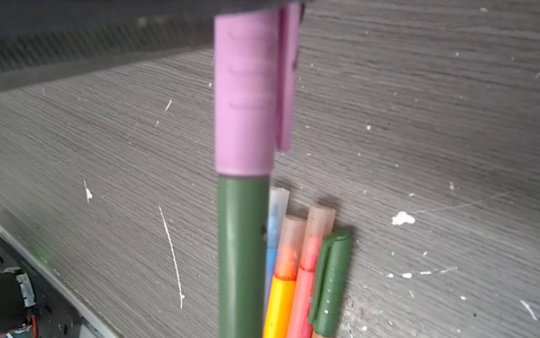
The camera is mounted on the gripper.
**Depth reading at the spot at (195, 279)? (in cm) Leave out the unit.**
26.7

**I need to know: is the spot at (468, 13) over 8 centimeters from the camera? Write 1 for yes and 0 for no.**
1

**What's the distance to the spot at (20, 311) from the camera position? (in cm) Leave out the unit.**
35.9

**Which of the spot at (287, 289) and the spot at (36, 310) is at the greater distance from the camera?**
spot at (36, 310)

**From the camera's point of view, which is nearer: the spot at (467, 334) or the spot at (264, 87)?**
spot at (264, 87)

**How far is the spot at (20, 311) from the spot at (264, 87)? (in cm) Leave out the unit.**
42.6

